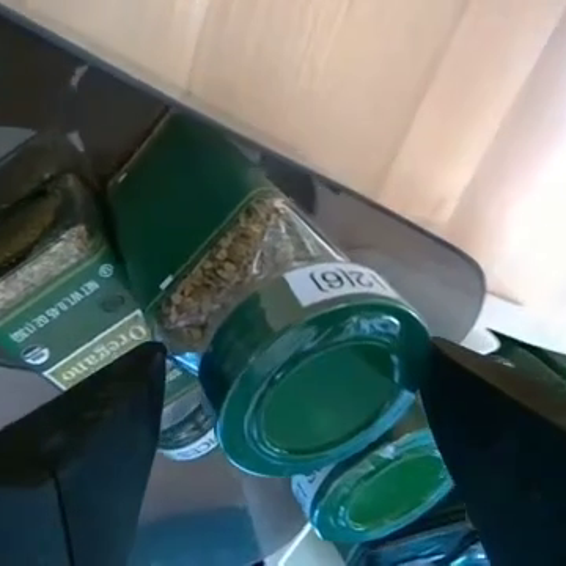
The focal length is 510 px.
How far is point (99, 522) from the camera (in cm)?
7.2
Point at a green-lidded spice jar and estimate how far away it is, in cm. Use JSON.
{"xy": [304, 332], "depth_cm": 9.0}
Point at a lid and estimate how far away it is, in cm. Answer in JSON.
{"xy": [313, 368], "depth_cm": 9.6}
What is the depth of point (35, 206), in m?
0.151
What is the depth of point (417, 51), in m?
0.185
